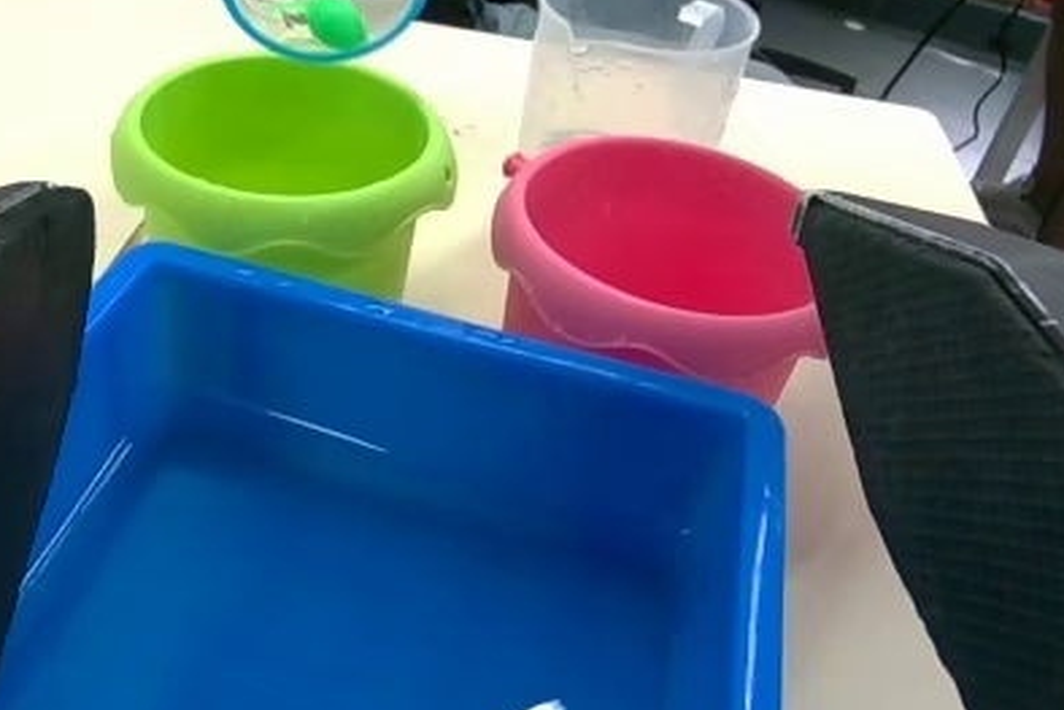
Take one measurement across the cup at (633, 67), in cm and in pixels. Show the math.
Physical size ≈ 7.8 cm
Edges: (532, 54), (739, 81)
Size in the image = √((739 − 532)² + (81 − 54)²) = 209 px
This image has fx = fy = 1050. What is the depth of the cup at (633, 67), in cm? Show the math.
Depth = focal length × physical size ÷ size in the image = 1050 × 7.8 ÷ 209 = 39.2 cm
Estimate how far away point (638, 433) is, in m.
0.287
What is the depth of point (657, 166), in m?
0.360
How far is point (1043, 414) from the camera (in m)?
0.065
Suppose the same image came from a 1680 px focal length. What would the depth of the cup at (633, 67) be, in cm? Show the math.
Depth = focal length × physical size ÷ size in the image = 1680 × 7.8 ÷ 209 = 62.7 cm
